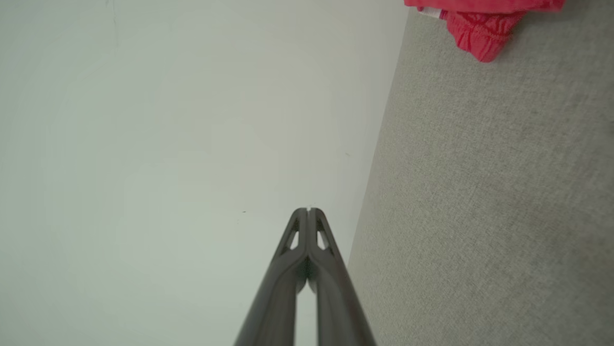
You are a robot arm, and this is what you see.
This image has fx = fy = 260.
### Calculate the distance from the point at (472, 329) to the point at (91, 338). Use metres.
roughly 0.845 m

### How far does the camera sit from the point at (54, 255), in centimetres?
roughly 55.9 cm

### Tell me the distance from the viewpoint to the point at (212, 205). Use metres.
roughly 0.509 m

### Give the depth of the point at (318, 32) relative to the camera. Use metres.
roughly 0.457 m

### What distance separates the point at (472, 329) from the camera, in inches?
roughly 6.4 in

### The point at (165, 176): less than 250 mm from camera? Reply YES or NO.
NO

